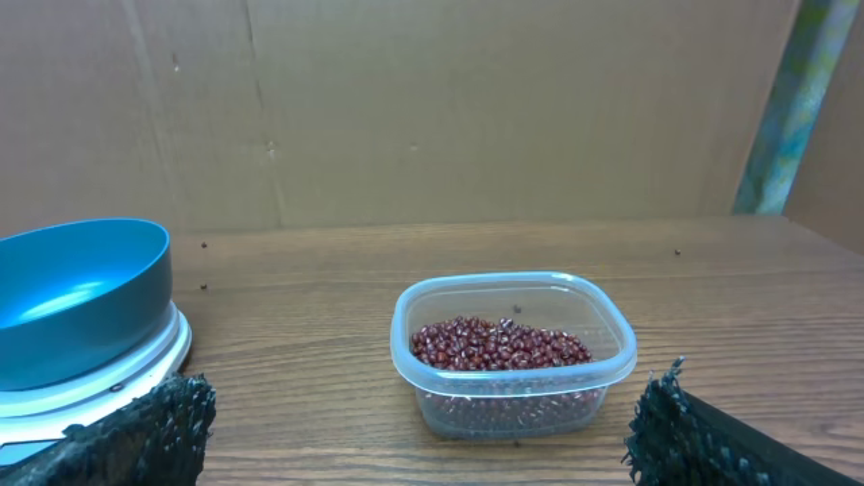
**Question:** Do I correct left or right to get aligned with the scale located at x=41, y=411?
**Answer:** left

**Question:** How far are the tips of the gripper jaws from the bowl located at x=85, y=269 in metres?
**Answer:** About 0.431 m straight-line.

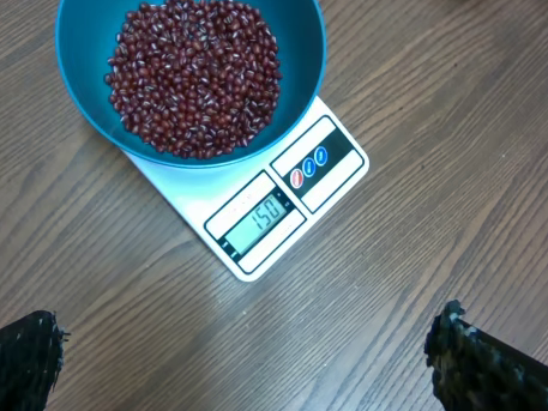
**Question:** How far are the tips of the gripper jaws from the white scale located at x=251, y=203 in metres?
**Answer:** About 0.219 m straight-line.

